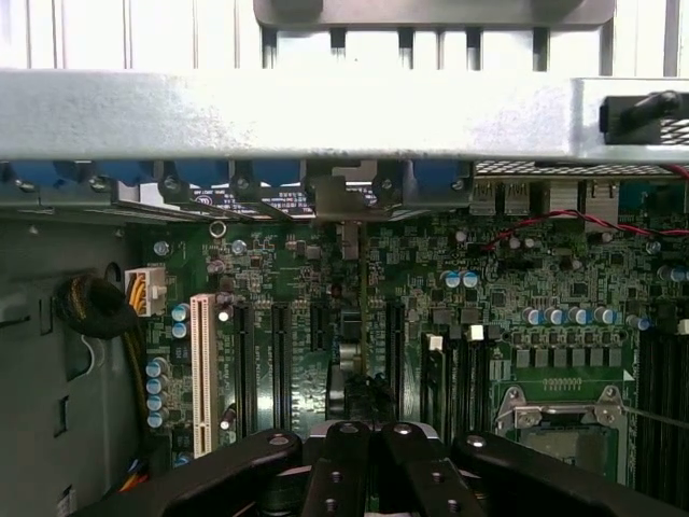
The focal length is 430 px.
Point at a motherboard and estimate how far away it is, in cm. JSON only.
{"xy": [510, 336], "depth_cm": 23.5}
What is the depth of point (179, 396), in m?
0.231
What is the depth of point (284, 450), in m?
0.095
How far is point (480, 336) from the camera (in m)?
0.216
